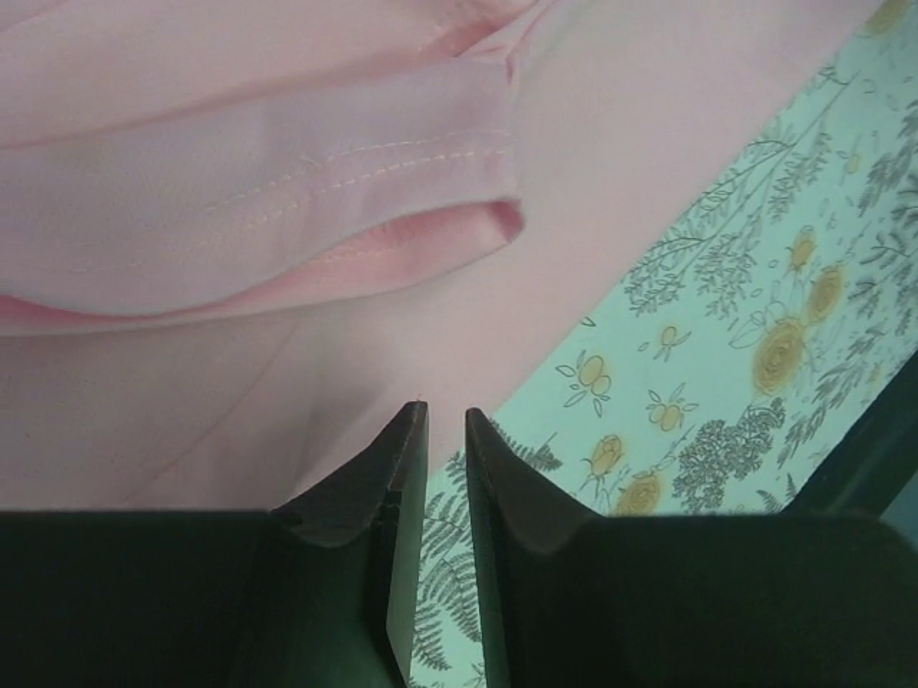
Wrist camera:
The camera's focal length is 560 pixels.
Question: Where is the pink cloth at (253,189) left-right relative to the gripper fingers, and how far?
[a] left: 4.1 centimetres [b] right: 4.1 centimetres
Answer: [a]

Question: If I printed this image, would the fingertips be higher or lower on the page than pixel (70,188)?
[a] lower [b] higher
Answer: [a]

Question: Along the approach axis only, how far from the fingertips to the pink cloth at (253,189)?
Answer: 2.3 centimetres

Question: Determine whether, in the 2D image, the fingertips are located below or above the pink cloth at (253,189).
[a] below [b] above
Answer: [a]

